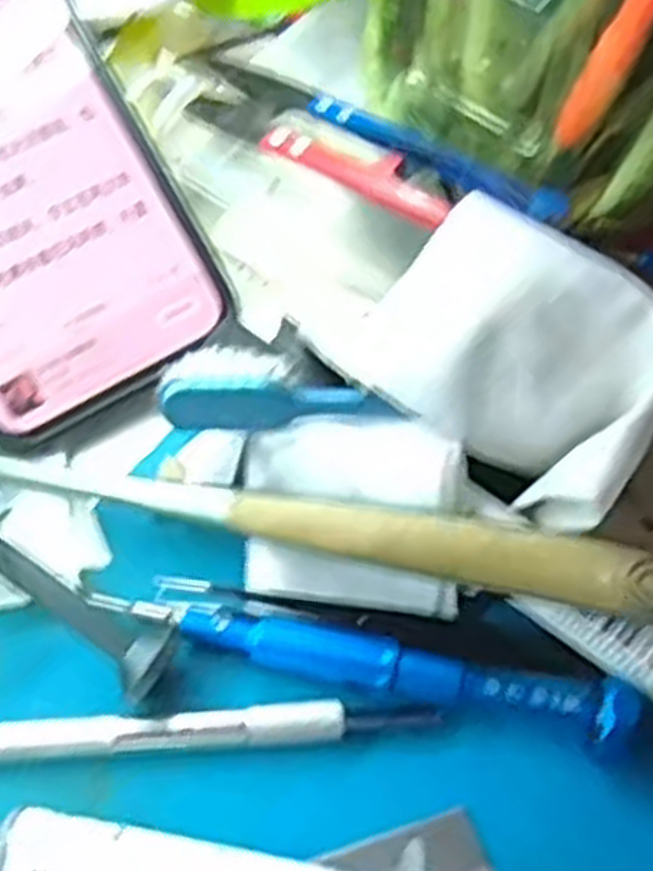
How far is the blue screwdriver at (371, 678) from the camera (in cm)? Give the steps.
Opposite edges: (91, 596), (641, 723)
True size across the line of sight ~ 11.8 cm
Size in pixels = sqrt((641 - 91)**2 + (723 - 596)**2) = 564 px
Focal length ~ 1070 px
Distance = focal length * true size / size in pixels = 1070 * 11.8 / 564 = 22.4 cm
